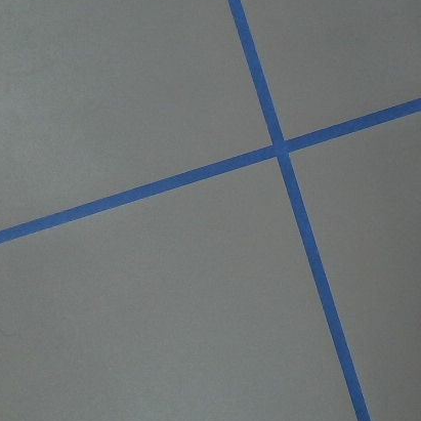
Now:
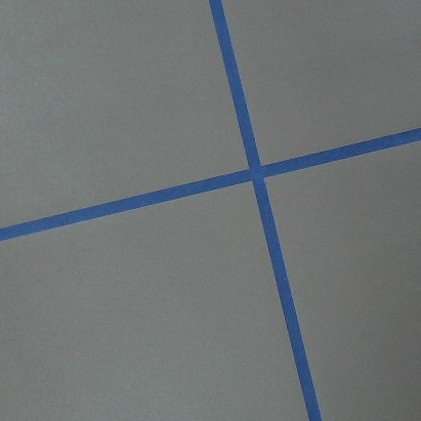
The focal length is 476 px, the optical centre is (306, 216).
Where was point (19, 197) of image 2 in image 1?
[49, 188]
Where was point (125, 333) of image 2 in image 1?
[161, 315]
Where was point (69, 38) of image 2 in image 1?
[86, 27]
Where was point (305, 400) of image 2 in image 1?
[343, 371]
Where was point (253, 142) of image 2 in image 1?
[275, 118]
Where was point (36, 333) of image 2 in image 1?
[74, 321]
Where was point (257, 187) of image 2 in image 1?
[282, 163]
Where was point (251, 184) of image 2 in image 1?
[275, 160]
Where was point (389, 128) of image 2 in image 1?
[410, 94]
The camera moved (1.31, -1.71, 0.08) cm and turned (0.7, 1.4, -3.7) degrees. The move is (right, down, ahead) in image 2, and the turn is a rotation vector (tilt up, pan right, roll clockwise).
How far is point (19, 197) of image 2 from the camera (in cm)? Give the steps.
Same point in image 1: (49, 188)
Lens distortion: small
Without the rotation = (49, 188) rotated by (-0.7, -1.4, 3.7) degrees = (36, 176)
Disparity in y = 176 - 197 = -21 px
Pixels from centre = 176 - 216 = -40 px
Depth = (focal length * move down - pixels from centre * move ahead) / disparity = (476 * (-1.71) - (-40) * 0.08) / (-21) = (-813.96 - (-3.2)) / (-21) = -810.76 / (-21) = 38.6 cm
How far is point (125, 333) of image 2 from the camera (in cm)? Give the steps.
Same point in image 1: (161, 315)
Lens distortion: small
Without the rotation = (161, 315) rotated by (-0.7, -1.4, 3.7) degrees = (141, 312)
Disparity in y = 312 - 333 = -21 px
Pixels from centre = 312 - 216 = 96 px
Depth = (focal length * move down - pixels from centre * move ahead) / disparity = (476 * (-1.71) - 96 * 0.08) / (-21) = (-813.96 - 7.68) / (-21) = -821.64 / (-21) = 39.1 cm
